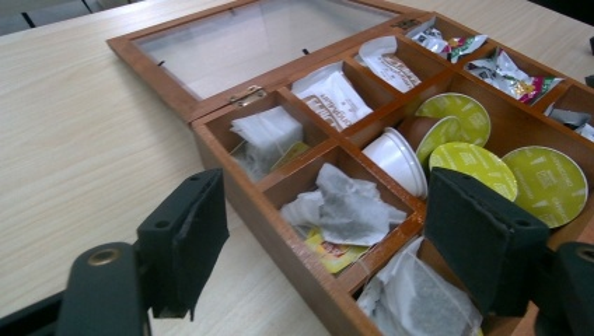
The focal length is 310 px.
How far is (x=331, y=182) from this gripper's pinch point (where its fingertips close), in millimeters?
59

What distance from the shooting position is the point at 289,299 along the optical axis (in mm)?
176

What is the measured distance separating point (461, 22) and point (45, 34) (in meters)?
0.49

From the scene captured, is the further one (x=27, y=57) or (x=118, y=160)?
(x=27, y=57)

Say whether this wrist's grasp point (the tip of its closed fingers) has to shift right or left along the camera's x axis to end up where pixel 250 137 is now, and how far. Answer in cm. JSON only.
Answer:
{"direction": "left", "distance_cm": 3.8}

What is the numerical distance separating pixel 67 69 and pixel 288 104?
0.771 ft

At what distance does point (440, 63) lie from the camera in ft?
0.79

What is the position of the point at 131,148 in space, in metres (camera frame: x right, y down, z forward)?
(-0.130, -0.015, 0.236)

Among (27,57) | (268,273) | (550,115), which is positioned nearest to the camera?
(268,273)

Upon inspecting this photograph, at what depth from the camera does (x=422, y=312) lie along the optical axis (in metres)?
0.14

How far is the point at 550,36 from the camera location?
38.0cm

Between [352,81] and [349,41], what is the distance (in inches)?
1.83

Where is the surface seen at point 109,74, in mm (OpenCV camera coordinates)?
(-179, -89, 288)

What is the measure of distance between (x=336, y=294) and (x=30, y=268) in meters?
0.18

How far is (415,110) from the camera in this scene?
22.8 cm

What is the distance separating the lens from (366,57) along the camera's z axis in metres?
0.24

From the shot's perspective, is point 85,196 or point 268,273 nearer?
point 268,273

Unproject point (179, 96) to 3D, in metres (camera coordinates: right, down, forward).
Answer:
(-0.083, -0.051, 0.214)

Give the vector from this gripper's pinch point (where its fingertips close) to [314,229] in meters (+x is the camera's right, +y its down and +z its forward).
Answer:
(0.000, 0.025, 0.049)

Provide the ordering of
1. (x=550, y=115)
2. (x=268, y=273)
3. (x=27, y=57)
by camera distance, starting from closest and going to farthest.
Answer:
1. (x=268, y=273)
2. (x=550, y=115)
3. (x=27, y=57)

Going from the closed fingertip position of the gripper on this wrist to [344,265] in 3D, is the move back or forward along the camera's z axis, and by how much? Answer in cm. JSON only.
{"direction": "forward", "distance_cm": 2.9}

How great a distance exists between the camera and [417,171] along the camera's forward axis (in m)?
0.18

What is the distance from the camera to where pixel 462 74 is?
9.13 inches

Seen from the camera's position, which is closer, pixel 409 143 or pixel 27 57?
pixel 409 143

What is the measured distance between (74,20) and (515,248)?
0.45 metres

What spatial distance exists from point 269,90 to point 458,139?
0.14 metres

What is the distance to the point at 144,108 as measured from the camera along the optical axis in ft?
0.86
